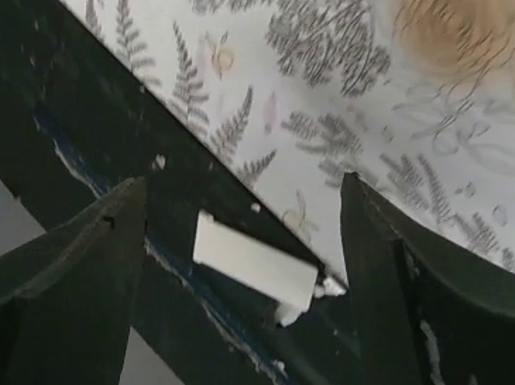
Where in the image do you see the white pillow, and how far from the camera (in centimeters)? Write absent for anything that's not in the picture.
absent
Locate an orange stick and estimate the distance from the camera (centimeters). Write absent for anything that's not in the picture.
absent
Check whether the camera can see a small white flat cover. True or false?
True.
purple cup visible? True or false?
False.
